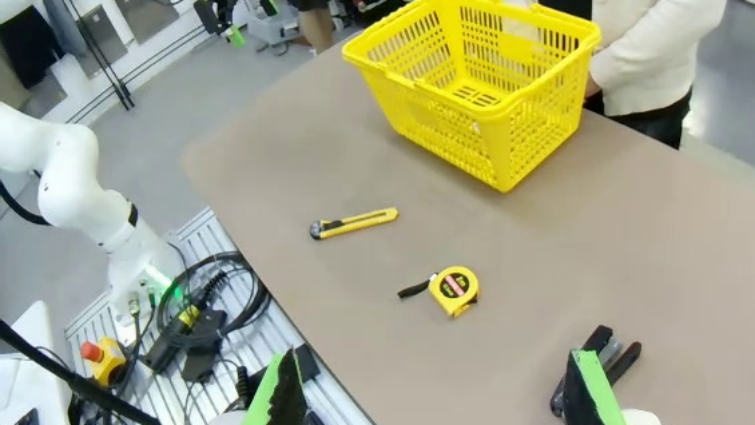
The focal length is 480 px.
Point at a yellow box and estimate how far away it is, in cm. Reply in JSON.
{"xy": [479, 78], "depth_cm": 90.7}
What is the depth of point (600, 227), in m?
0.641
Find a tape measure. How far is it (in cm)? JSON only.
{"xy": [452, 286], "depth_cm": 61.7}
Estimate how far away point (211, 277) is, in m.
0.942
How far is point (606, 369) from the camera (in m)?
0.492
